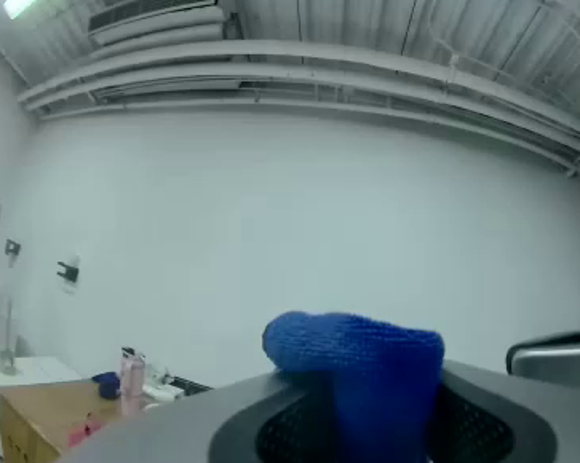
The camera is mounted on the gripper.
What's the distance from my viewpoint to the cloth at (374, 427)? Reply in plain English.
Close to 0.07m.

Tell me if the spot at (174, 345) is nearer to the camera than 3m. Return a boolean.
True

